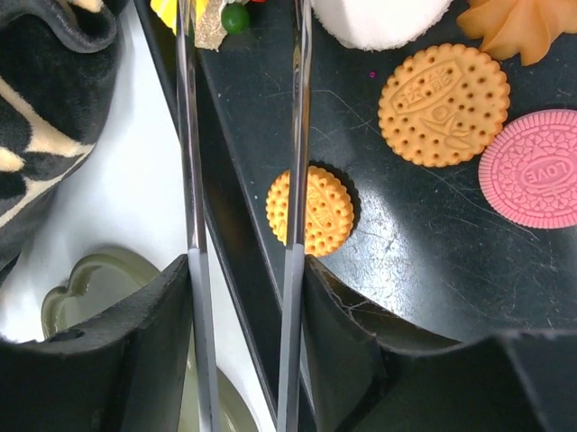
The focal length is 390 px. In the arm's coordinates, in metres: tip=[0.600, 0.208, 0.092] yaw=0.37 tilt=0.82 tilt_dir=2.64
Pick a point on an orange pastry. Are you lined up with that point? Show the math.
Orange pastry: pixel (518, 26)
Going straight down, the gripper lands at: (317, 220)
Offset right in the picture ≈ 0.073 m
Offset up in the picture ≈ 0.083 m
Picture right, in the arm's axes = (cos(yaw), sin(yaw)) = (cos(0.37), sin(0.37)) = (0.932, 0.362)
Picture up, in the arm's axes = (-sin(yaw), cos(yaw)) = (-0.362, 0.932)
Move = offset right · picture right + offset up · picture up = 0.073 · (0.932, 0.362) + 0.083 · (-0.362, 0.932) = (0.038, 0.104) m
New position = tip + move = (0.600, 0.208) + (0.038, 0.104) = (0.638, 0.312) m
Length of the move = √(0.038² + 0.104²) = 0.111 m
Lined up (within 0.02 m)? 0.111 ≥ 0.02, so no
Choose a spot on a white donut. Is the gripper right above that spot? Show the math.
White donut: pixel (372, 24)
Going straight down, the gripper lands at: (317, 220)
Offset right in the picture ≈ 0.028 m
Offset up in the picture ≈ 0.086 m
Picture right, in the arm's axes = (cos(yaw), sin(yaw)) = (cos(0.37), sin(0.37)) = (0.932, 0.362)
Picture up, in the arm's axes = (-sin(yaw), cos(yaw)) = (-0.362, 0.932)
Move = offset right · picture right + offset up · picture up = 0.028 · (0.932, 0.362) + 0.086 · (-0.362, 0.932) = (-0.005, 0.090) m
New position = tip + move = (0.600, 0.208) + (-0.005, 0.090) = (0.595, 0.298) m
Length of the move = √((-0.005)² + 0.090²) = 0.090 m
Lined up (within 0.02 m)? 0.090 ≥ 0.02, so no
